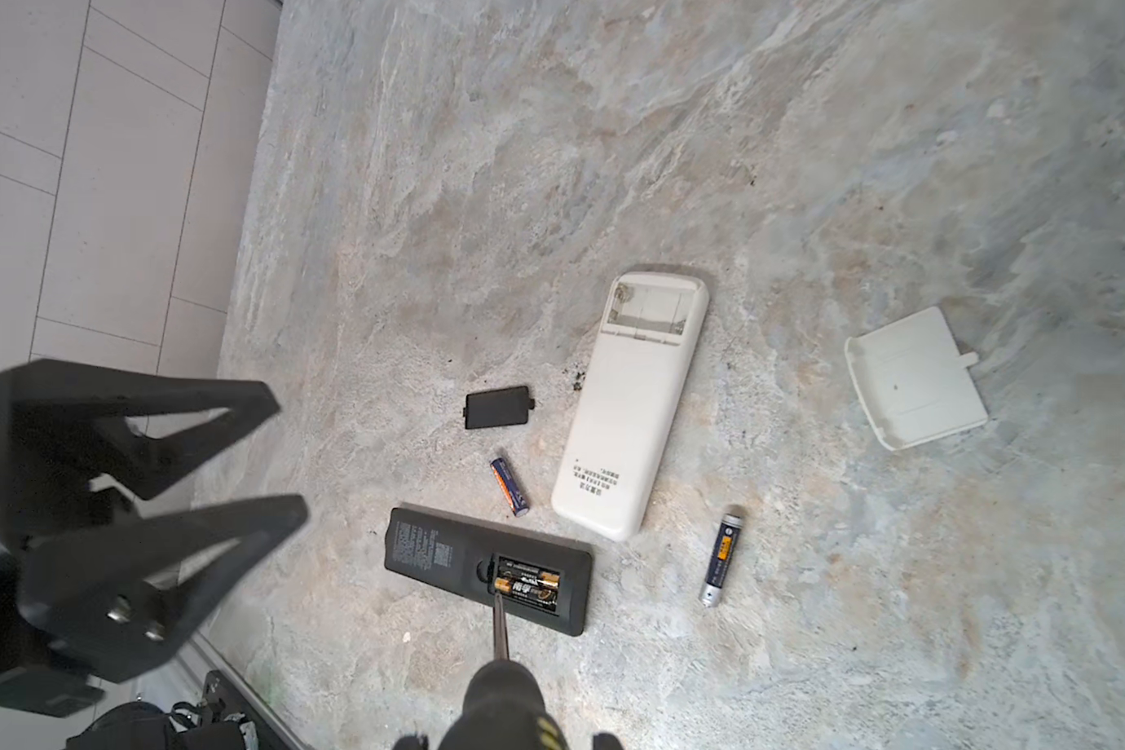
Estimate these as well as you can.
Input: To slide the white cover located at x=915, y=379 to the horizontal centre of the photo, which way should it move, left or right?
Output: Left
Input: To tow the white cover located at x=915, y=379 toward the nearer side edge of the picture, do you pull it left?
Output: No
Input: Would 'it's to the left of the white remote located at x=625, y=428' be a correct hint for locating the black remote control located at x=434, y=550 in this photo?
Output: Yes
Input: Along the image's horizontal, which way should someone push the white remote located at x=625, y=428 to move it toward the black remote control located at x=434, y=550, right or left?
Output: Left
